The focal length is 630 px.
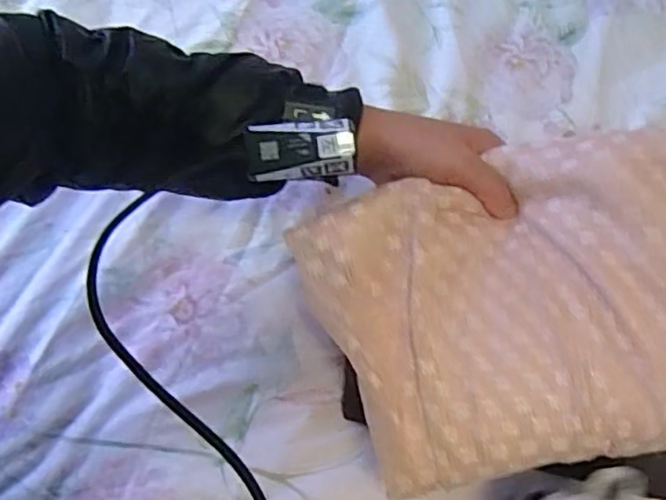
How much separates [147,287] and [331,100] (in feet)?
0.739

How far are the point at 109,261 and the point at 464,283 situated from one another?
0.301 m

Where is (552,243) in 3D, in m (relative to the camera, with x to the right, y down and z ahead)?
(0.145, -0.004, 0.402)

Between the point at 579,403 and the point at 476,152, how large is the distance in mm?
179

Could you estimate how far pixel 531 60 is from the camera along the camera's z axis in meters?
0.615

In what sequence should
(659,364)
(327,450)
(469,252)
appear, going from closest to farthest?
(659,364) < (469,252) < (327,450)

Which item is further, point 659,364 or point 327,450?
point 327,450

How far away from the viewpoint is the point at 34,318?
524 millimetres

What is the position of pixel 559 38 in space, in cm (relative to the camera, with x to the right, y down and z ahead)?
(23.2, -21.6, 62.3)

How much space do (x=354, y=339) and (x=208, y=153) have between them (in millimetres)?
150

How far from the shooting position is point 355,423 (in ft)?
1.633

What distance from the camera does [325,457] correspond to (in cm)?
48.5

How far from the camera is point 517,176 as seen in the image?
422mm

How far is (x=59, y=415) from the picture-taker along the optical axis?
1.654ft

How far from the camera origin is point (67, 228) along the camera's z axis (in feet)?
1.831

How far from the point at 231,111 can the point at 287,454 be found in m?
0.256

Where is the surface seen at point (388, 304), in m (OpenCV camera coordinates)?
(0.037, 0.036, 0.407)

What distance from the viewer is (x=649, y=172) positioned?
14.57 inches

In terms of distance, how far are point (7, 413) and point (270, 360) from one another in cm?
19.9

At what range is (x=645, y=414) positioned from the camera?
35.6 cm

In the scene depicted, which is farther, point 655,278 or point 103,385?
point 103,385

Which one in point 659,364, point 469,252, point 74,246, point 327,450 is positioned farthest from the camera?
point 74,246

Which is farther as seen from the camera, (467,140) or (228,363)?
(228,363)
